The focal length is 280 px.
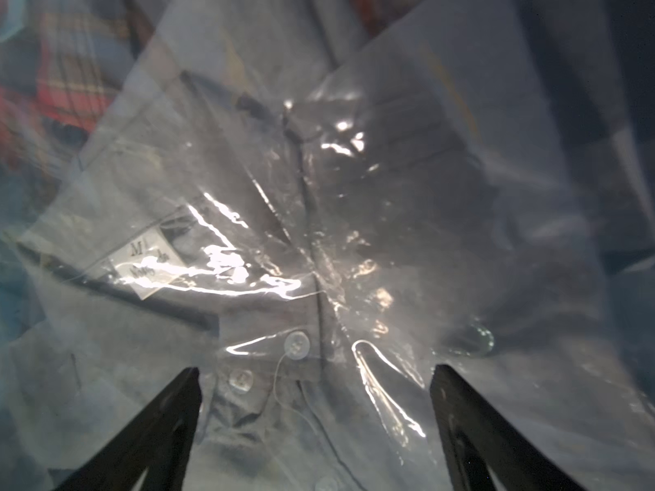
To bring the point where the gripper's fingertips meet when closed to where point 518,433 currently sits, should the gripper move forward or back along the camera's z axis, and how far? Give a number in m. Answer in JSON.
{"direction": "back", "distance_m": 0.024}

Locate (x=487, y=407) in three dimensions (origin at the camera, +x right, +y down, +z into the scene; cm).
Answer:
(4.3, 4.1, 7.9)

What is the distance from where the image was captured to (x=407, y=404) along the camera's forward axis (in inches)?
5.62

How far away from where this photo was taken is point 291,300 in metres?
0.14

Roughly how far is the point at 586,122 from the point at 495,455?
0.323 ft

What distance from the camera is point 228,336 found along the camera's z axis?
0.15 metres

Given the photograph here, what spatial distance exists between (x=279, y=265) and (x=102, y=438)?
0.607 ft

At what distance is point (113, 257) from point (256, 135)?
10.2 centimetres

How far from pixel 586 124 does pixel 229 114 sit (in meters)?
0.12

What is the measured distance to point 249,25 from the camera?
0.308 ft

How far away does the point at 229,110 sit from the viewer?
0.345 feet

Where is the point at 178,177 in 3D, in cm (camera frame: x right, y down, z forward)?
(-6.7, -2.8, 11.8)

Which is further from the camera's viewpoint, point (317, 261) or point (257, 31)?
point (317, 261)

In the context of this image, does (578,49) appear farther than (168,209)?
No

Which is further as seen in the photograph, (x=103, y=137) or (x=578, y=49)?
(x=103, y=137)

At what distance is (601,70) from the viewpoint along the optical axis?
9.0 cm

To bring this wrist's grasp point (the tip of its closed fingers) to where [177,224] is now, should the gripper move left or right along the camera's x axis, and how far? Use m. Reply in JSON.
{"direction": "left", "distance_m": 0.064}

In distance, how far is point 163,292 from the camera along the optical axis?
14.0 centimetres

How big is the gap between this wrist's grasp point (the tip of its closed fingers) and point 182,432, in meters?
0.04

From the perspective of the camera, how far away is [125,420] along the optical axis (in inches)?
6.74

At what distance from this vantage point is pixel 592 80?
0.09 meters

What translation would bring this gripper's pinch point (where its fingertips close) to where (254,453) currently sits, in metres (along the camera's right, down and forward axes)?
(-0.039, 0.070, 0.072)

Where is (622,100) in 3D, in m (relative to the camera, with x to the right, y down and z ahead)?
(0.089, -0.041, 0.091)

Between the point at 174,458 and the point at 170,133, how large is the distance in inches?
4.43

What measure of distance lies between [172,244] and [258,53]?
0.09 metres
